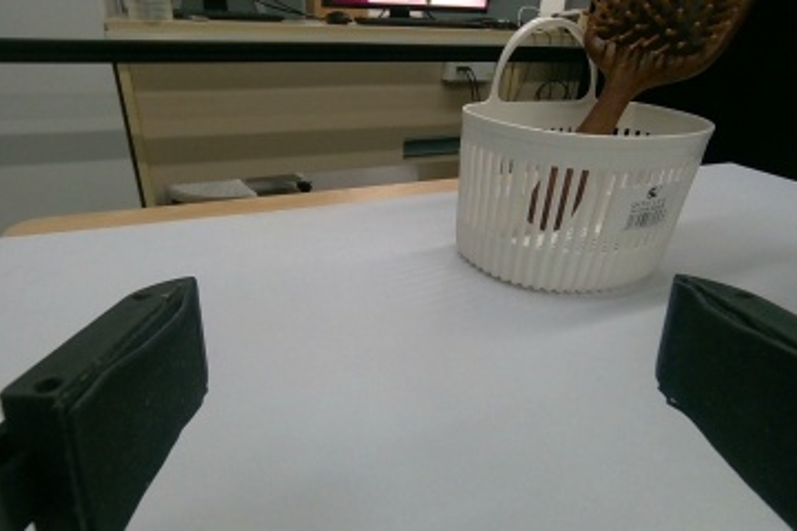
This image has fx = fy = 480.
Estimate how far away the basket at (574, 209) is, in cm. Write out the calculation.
Physical size ≈ 15.0 cm
Opposite edges: (463, 108), (672, 228)
Size in the image = √((672 - 463)² + (228 - 108)²) = 241 px
Distance = focal length · physical size / size in the image = 480 · 15.0 / 241 = 29.9 cm
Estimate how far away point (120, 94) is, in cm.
118.4
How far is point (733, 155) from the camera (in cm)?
100.1
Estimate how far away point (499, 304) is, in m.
0.293
